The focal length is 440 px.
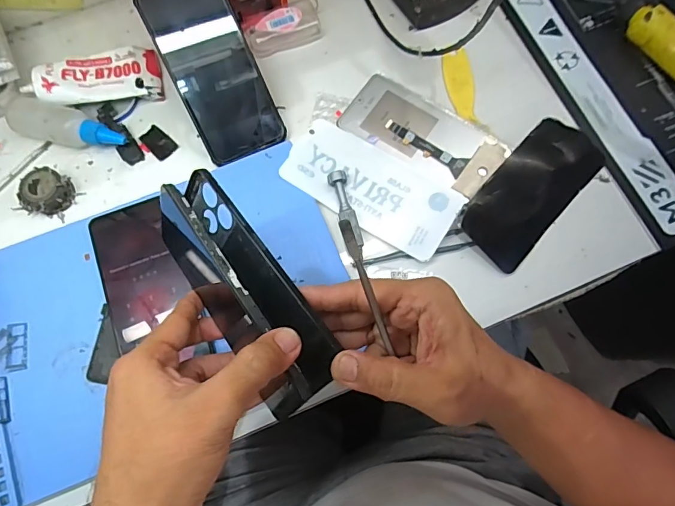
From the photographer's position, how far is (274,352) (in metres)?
0.235

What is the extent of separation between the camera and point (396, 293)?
27.1cm

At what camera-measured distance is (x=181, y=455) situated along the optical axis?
207 millimetres

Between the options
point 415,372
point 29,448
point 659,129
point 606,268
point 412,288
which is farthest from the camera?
point 659,129

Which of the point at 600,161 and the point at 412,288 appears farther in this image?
the point at 600,161

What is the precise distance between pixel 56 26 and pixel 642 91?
0.630m

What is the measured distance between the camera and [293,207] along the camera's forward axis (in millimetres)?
420

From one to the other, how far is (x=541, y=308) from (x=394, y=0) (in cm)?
36.1

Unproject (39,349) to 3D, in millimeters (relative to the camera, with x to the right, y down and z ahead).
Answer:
(-258, 83, 384)

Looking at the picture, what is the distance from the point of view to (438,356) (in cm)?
25.8

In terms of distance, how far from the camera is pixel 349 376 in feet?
0.835

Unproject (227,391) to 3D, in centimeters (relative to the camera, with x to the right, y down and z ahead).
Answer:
(-5.5, 6.9, 21.9)

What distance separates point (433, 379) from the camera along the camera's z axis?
0.239m

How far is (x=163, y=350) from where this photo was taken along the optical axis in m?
0.261

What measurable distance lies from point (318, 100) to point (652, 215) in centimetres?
34.1

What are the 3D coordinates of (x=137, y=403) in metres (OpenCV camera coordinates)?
(-0.105, 0.079, 0.231)

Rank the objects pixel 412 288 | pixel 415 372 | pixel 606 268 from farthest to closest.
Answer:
pixel 606 268, pixel 412 288, pixel 415 372

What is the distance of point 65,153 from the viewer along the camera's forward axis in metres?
0.447

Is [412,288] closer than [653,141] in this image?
Yes

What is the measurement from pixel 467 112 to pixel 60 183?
39.9 centimetres

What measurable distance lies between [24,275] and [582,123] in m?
0.556

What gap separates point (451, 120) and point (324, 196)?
0.472 feet
